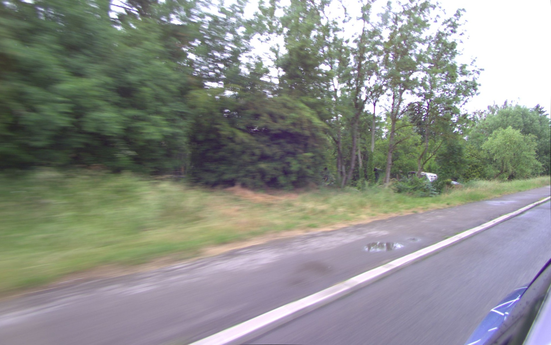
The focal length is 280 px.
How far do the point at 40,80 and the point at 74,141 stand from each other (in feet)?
4.86

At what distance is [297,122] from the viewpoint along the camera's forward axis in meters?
9.80

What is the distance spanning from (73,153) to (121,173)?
141 cm

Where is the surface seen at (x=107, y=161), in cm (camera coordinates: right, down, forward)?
(-464, -22, 805)

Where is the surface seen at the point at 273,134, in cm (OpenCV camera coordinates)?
(4, -126, 1062)

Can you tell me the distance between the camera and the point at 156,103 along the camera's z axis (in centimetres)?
833

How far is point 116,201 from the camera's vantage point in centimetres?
643

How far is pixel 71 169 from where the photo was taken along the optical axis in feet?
24.4

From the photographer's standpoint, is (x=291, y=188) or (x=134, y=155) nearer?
(x=134, y=155)

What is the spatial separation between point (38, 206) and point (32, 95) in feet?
7.78

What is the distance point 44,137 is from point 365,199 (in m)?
8.92

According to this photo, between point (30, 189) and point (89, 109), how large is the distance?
2.07 meters

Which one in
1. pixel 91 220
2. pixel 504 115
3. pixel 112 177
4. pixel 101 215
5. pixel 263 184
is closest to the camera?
pixel 91 220

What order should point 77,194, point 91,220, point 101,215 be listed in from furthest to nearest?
point 77,194, point 101,215, point 91,220

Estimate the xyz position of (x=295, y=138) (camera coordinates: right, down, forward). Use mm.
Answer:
(890, -1142, 10854)

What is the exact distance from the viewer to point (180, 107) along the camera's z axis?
914 cm

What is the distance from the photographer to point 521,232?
23.2 feet

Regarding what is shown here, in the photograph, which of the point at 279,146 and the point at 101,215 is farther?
the point at 279,146

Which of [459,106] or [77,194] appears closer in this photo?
[77,194]

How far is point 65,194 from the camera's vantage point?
6.08 meters

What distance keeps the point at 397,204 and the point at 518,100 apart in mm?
65632

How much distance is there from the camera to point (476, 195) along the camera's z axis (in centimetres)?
1435

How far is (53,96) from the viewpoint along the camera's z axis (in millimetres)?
6642
